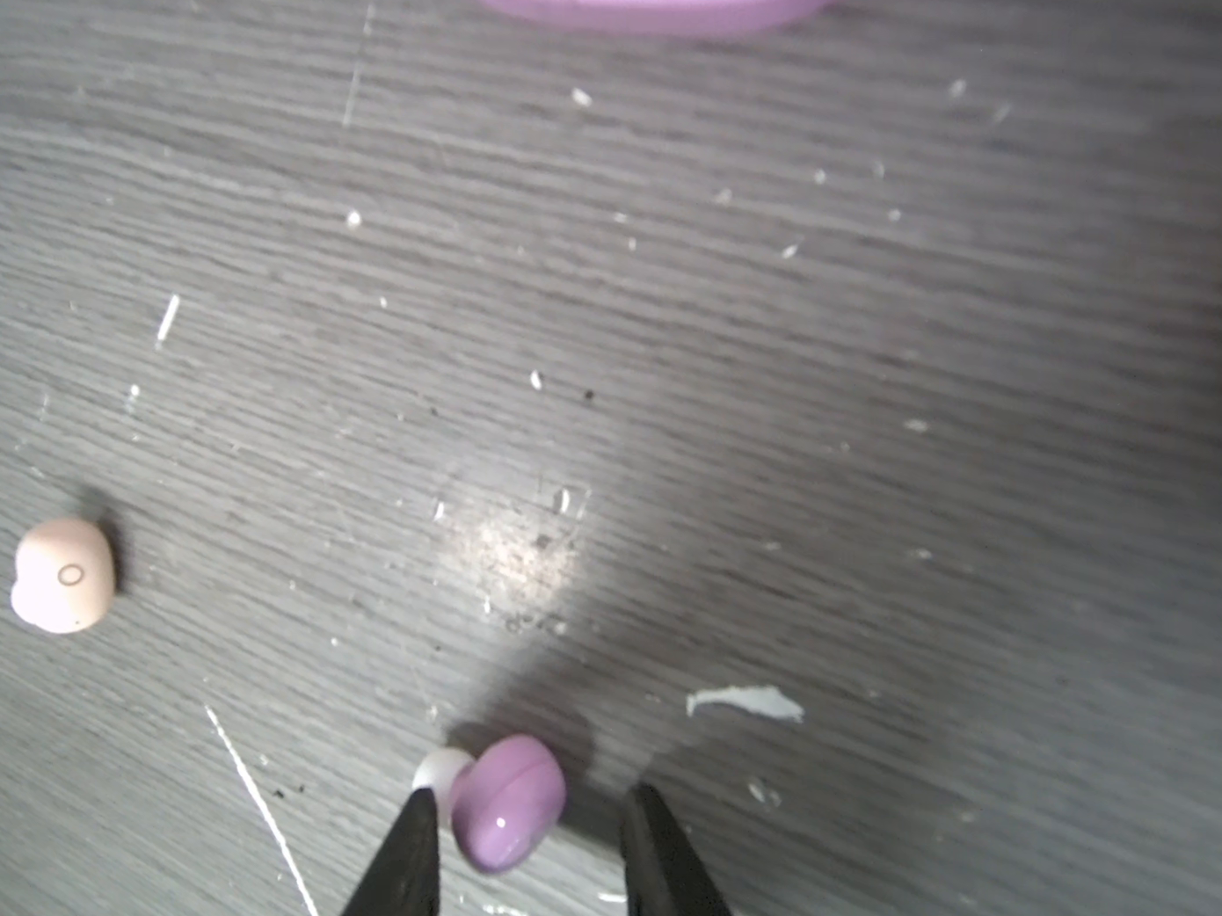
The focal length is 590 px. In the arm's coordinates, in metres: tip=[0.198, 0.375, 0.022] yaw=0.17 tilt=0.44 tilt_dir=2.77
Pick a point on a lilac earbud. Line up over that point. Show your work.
Lilac earbud: at (509, 801)
Where the gripper would land: (529, 817)
Error right in the image ≈ -0.002 m
Error up in the image ≈ 0.004 m
Image right, in the arm's axes = (cos(yaw), sin(yaw)) = (cos(0.17), sin(0.17)) = (0.986, 0.169)
Image up, in the arm's axes = (-sin(yaw), cos(yaw)) = (-0.169, 0.986)
Move = error right × image right + error up × image up = -0.002 × (0.986, 0.169) + 0.004 × (-0.169, 0.986) = (-0.003, 0.004) m
Target = tip + move = (0.198, 0.375) + (-0.003, 0.004) = (0.195, 0.379) m
Distance to move = √((-0.003)² + 0.004²) = 0.005 m
Lined up to begin with (within 0.02 m)? 0.005 < 0.02, so yes
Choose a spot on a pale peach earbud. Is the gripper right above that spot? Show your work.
Pale peach earbud: at (61, 577)
Where the gripper would land: (529, 817)
Error right in the image ≈ -0.094 m
Error up in the image ≈ 0.027 m
Image right, in the arm's axes = (cos(yaw), sin(yaw)) = (cos(0.17), sin(0.17)) = (0.986, 0.169)
Image up, in the arm's axes = (-sin(yaw), cos(yaw)) = (-0.169, 0.986)
Move = error right × image right + error up × image up = -0.094 × (0.986, 0.169) + 0.027 × (-0.169, 0.986) = (-0.097, 0.011) m
Target = tip + move = (0.198, 0.375) + (-0.097, 0.011) = (0.101, 0.386) m
Distance to move = √((-0.097)² + 0.011²) = 0.098 m
Lined up (within 0.02 m)? 0.098 ≥ 0.02, so no
